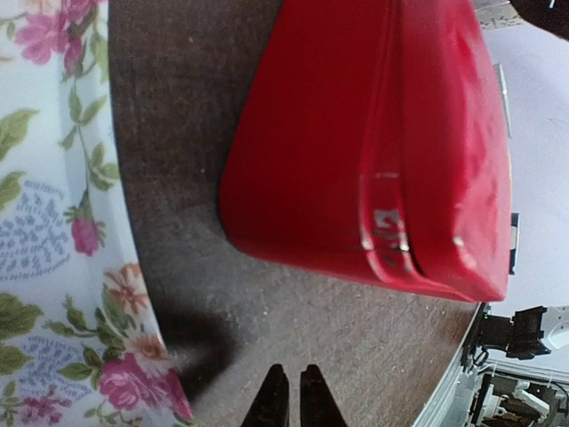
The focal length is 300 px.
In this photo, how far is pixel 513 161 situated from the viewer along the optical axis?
52.7 cm

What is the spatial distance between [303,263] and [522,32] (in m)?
0.745

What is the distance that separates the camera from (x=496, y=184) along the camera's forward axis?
0.073m

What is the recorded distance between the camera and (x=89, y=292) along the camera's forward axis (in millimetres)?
62

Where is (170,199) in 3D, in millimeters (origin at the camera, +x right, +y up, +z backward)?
(-35, 6, -81)

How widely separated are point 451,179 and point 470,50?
53 millimetres

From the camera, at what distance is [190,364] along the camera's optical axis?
0.285 ft

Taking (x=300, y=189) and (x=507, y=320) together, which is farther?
(x=507, y=320)

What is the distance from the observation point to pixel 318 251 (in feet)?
0.221

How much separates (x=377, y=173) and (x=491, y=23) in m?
0.498

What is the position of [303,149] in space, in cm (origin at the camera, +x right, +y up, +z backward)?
(0.3, 1.7, -6.8)

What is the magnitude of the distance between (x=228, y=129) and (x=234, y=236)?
35 mm

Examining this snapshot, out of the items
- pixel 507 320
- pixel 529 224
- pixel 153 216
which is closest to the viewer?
pixel 153 216

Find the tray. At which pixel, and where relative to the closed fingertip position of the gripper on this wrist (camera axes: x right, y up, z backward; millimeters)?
[53,221], offset (-58, 53, 37)

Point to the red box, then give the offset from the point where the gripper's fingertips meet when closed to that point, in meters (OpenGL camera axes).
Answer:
(372, 142), offset (0.015, 0.068, 0.038)

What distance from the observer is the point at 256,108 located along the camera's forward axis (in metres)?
0.088

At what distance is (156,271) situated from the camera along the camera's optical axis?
0.079 metres

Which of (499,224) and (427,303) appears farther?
(427,303)

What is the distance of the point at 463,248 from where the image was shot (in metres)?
0.049
